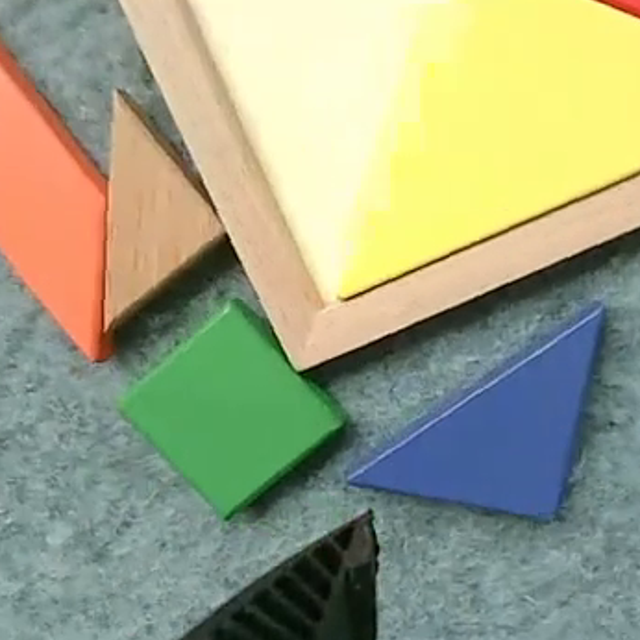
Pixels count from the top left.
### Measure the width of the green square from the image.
~3.5 cm

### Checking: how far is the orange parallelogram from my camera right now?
~16.7 cm

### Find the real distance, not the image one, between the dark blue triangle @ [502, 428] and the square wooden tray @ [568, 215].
~4.4 cm

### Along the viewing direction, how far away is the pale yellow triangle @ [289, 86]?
~16.3 cm

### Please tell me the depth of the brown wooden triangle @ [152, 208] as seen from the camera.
~16.6 cm

